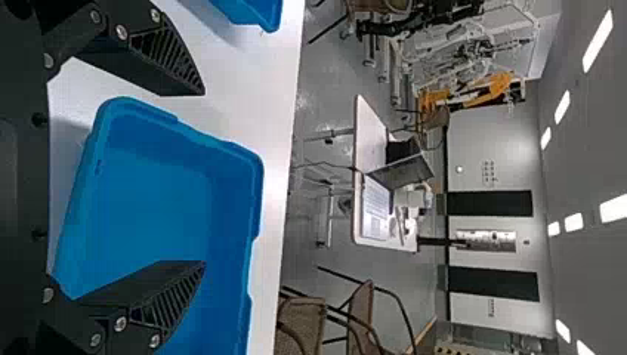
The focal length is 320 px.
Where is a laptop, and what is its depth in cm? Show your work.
Position in the image: (410, 170)
Edge pixels: (362, 226), (413, 155)
Apparent size = √((413 − 362)² + (226 − 155)²) = 87 px
Actual size ≈ 33.2 cm
Depth = focal length × actual size / apparent size = 320 × 33.2 / 87 = 122.1 cm
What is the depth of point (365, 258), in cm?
334.7
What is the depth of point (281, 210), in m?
0.662
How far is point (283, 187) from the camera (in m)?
0.669
